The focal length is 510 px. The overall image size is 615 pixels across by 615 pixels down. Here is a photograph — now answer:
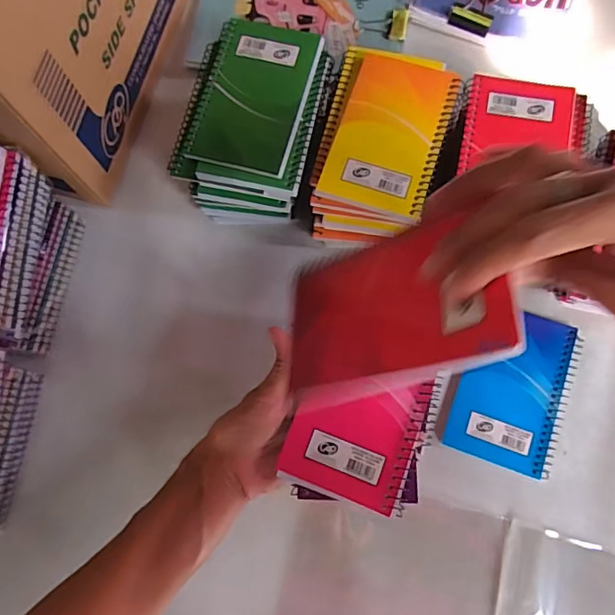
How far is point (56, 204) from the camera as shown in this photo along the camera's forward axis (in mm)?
439

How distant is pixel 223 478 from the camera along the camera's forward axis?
341mm

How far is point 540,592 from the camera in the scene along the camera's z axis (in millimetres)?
385

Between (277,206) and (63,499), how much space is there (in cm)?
30.2

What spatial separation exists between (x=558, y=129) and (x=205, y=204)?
305 mm

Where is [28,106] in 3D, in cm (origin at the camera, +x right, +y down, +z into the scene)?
(-19.5, -14.1, 35.3)

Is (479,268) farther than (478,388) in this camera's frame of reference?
No

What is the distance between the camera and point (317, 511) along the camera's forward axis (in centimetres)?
40.2

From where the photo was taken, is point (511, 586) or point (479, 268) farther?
point (511, 586)

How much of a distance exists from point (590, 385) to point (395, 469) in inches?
8.11

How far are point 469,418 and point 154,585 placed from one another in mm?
263

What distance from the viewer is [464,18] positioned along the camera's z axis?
0.51 m

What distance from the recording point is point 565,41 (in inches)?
19.59

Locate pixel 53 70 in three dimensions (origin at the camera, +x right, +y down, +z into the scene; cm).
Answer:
(-18.5, -17.2, 36.8)

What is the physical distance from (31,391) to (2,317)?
3.37 inches

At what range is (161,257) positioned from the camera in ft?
1.54

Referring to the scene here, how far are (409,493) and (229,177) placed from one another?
270mm

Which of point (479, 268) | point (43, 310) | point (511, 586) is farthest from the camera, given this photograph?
point (43, 310)

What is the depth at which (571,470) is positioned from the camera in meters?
0.41

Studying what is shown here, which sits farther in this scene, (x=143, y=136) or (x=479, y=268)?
(x=143, y=136)

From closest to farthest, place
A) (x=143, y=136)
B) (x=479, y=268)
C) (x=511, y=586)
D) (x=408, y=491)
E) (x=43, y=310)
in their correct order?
(x=479, y=268) < (x=408, y=491) < (x=511, y=586) < (x=43, y=310) < (x=143, y=136)

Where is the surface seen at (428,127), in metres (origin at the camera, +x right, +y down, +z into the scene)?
(0.097, -0.144, 0.404)

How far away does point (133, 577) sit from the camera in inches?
11.79
